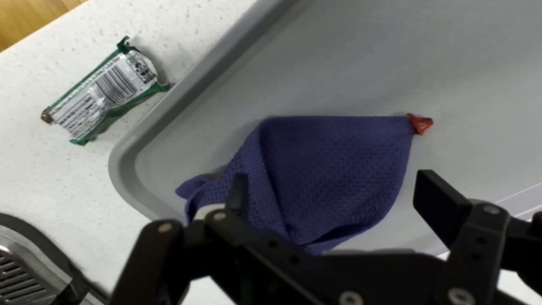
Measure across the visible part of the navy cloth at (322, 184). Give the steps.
Real span ≈ 21.6 cm
Edges: (180, 185), (401, 184)
Span in the image = √((401 − 180)² + (185 − 184)²) = 221 px
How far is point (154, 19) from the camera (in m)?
0.241
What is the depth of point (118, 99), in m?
0.254
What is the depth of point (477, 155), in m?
0.275
